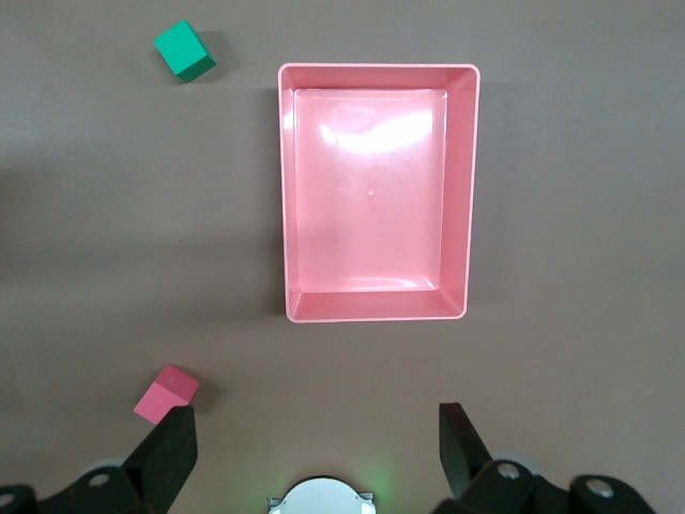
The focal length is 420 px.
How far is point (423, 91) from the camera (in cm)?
58.4
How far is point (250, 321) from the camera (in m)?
0.652
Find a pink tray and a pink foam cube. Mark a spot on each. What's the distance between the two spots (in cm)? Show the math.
Pink tray: pixel (379, 136), depth ≈ 59.6 cm
Pink foam cube: pixel (172, 390), depth ≈ 62.0 cm
Gap in the image plane ≈ 48.5 cm
Depth gap = 62.0 - 59.6 = 2.4 cm
Total distance = sqrt(gap in the image plane^2 + depth gap^2) = sqrt(48.5^2 + 2.4^2) = 48.6 cm
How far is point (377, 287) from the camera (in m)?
0.649
